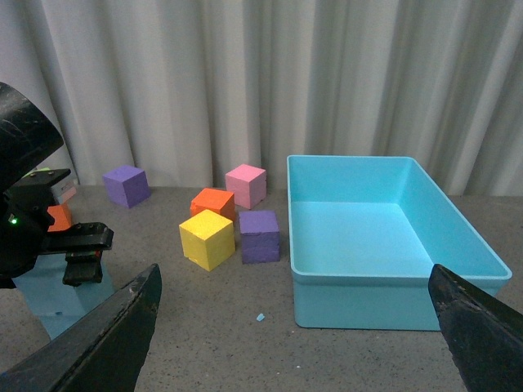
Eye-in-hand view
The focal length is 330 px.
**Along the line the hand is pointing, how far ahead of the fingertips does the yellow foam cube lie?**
31.1 cm

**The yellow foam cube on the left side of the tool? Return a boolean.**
true

